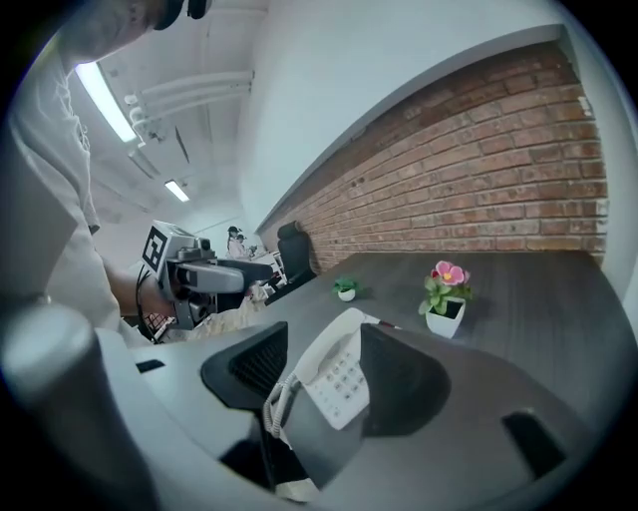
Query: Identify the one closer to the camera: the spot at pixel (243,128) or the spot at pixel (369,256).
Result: The spot at pixel (369,256).
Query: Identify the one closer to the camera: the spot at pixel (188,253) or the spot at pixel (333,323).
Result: The spot at pixel (188,253).
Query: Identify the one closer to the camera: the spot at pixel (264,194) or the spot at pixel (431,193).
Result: The spot at pixel (431,193).
